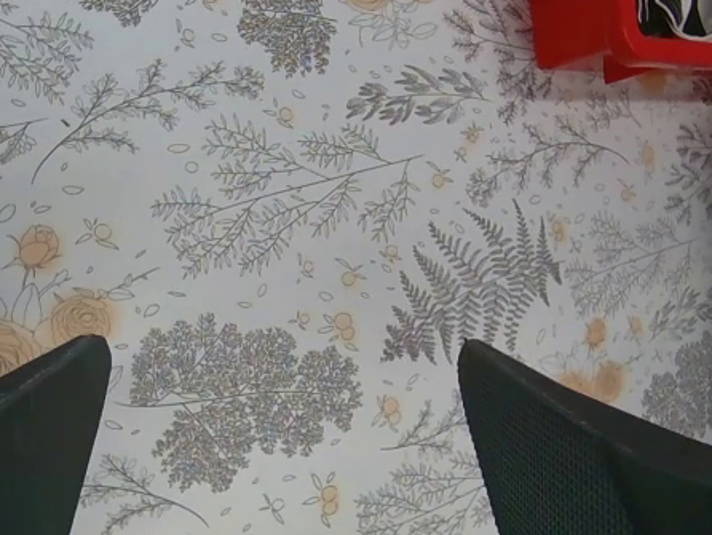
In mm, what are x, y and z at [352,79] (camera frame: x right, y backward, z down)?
(-3, -361, -107)

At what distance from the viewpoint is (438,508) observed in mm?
386

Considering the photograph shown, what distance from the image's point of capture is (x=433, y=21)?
394 millimetres

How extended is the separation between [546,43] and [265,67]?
203 mm

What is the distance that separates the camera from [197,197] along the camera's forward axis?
30.9 centimetres

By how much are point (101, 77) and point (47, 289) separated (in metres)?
0.103

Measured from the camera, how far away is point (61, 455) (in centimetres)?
11.4

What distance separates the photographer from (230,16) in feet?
1.055

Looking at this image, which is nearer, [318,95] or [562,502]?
[562,502]

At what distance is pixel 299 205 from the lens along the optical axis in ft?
1.115

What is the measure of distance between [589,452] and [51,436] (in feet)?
0.297

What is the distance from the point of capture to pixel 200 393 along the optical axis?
307 millimetres

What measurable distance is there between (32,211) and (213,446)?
143 mm

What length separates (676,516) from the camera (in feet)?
0.228

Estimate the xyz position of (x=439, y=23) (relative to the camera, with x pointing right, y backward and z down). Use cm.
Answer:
(5.1, -39.7, -15.1)

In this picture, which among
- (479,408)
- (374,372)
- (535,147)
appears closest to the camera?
(479,408)

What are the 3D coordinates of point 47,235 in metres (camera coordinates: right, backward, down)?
(-0.140, -0.270, -0.015)

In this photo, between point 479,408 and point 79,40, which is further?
point 79,40

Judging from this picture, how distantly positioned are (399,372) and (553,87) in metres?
0.229

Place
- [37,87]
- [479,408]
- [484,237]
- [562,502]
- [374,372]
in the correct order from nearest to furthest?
[562,502]
[479,408]
[37,87]
[374,372]
[484,237]

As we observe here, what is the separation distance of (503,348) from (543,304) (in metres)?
0.046

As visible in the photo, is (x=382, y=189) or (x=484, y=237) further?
(x=484, y=237)

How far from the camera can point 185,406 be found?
302 millimetres
